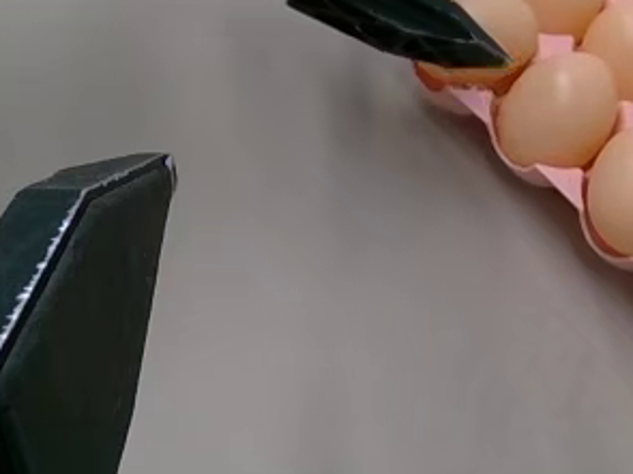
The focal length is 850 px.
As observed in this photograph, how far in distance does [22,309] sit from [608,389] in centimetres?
24.9

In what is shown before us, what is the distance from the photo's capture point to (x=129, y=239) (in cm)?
8.6

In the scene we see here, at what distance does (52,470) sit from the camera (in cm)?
6.8

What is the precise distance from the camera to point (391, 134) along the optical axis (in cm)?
33.3

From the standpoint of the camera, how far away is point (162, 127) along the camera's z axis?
328 mm

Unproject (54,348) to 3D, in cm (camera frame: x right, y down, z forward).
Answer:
(-2.0, 0.8, 6.8)

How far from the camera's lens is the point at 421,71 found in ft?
1.073

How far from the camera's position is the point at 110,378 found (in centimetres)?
8.1

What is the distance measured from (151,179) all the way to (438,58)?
208 millimetres

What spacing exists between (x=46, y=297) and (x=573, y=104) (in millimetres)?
256

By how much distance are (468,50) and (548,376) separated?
0.112 meters

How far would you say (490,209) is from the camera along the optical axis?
31.7cm

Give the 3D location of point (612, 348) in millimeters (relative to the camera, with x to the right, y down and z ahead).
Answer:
(101, 38, 288)

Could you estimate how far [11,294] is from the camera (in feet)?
0.217

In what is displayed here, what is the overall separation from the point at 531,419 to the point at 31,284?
23.0 centimetres

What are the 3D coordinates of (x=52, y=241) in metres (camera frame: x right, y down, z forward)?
(-0.022, 0.000, 0.071)

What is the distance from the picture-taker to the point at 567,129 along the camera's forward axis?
28.9 cm
